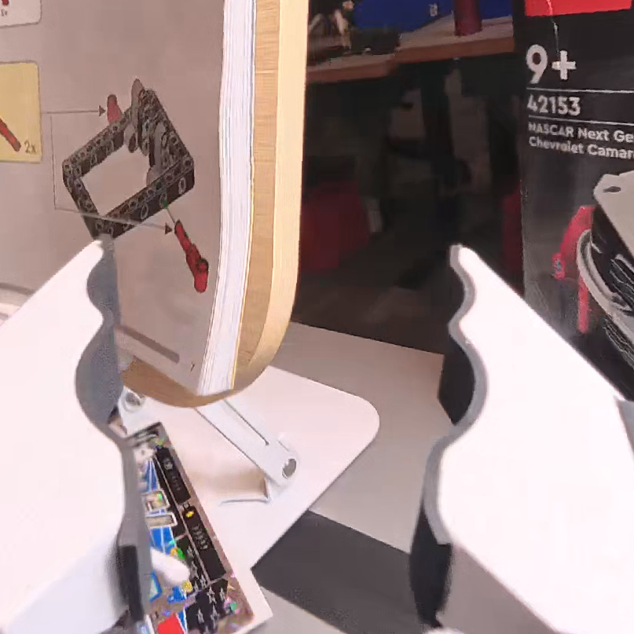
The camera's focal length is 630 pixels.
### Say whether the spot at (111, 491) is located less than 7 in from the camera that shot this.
Yes

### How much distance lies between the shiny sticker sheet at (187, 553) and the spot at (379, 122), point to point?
85.1 in

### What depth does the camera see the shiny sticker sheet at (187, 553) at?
12.5 in

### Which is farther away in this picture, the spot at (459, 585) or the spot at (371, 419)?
The spot at (371, 419)

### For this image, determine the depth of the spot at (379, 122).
90.4 in

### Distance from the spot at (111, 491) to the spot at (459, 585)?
1.6 in

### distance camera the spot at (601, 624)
2.5 in

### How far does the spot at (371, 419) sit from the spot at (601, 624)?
12.5 in

